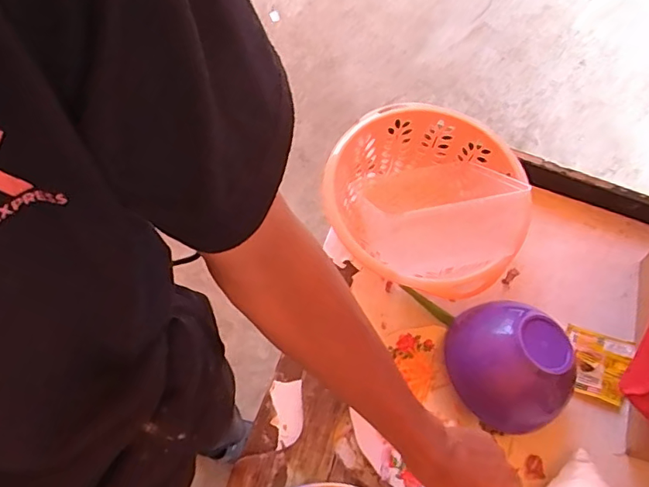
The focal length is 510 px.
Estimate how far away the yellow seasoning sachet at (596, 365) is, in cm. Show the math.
Edges: (565, 329), (635, 350)
Real size ≈ 8.8 cm
Size in the image = sqrt((635 - 565)^2 + (350 - 329)^2) = 73 px
Depth = focal length * real size / size in the image = 510 * 8.8 / 73 = 61.5 cm
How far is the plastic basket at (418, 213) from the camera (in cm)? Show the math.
Edges: (322, 202), (530, 202)
Real size ≈ 26.5 cm
Size in the image = 530 - 322 = 208 px
Depth = focal length * real size / size in the image = 510 * 26.5 / 208 = 65.0 cm
